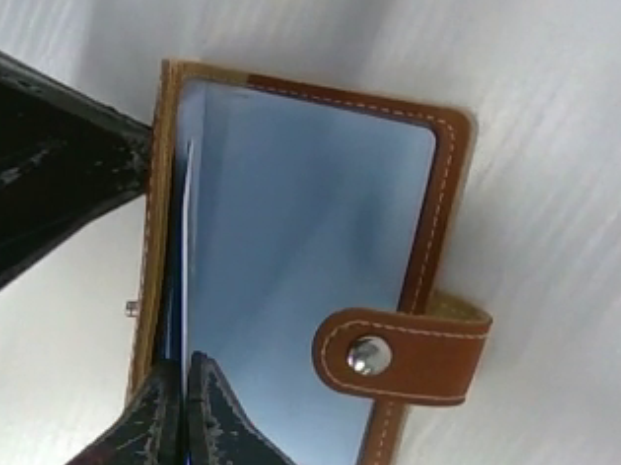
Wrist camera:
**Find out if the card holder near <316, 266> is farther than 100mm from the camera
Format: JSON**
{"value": true}

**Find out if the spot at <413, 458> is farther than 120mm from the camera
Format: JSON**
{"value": true}

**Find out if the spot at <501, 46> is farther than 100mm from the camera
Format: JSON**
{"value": true}

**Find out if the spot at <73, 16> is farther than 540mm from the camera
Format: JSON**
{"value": false}

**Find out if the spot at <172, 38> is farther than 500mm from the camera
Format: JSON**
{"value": false}

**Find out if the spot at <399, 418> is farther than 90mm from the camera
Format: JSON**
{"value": true}

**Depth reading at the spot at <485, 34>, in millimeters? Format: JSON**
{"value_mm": 184}

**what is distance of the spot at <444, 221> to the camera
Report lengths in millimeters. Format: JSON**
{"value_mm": 185}

